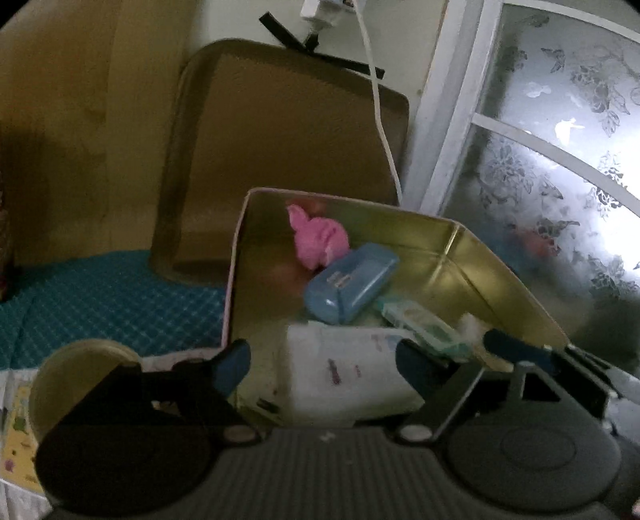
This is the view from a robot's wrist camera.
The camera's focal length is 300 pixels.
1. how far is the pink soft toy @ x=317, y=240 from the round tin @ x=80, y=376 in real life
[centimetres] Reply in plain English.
About 24.3 centimetres, straight-line.
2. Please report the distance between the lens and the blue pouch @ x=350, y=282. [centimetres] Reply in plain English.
About 27.2 centimetres.
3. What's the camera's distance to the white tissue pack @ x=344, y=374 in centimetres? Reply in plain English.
I'd estimate 16.3 centimetres.
